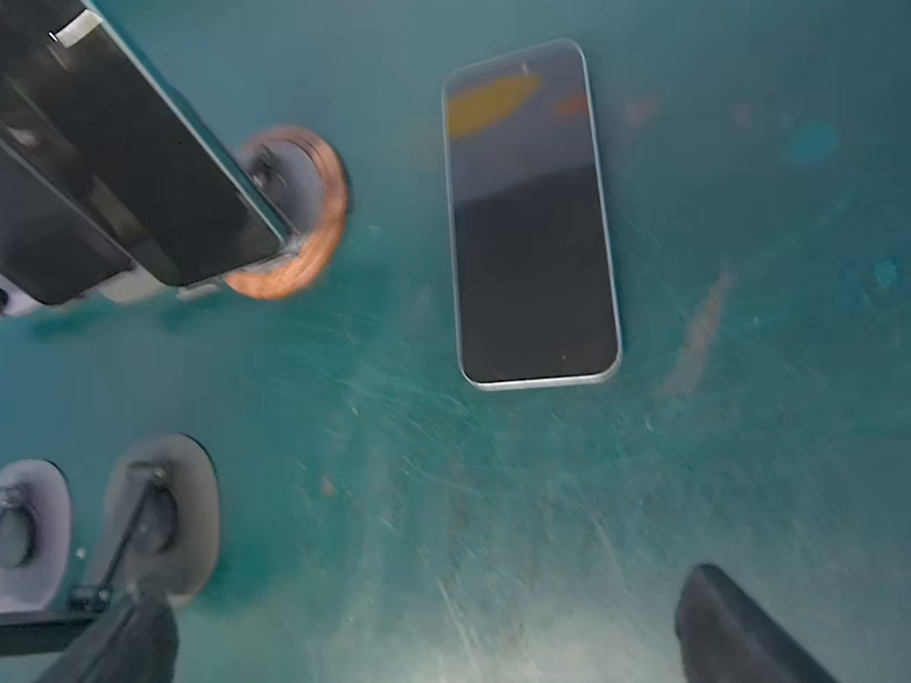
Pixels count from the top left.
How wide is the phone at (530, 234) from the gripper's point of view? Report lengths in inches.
2.8
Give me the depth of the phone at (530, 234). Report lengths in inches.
10.7
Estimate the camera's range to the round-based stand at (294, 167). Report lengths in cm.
32.9
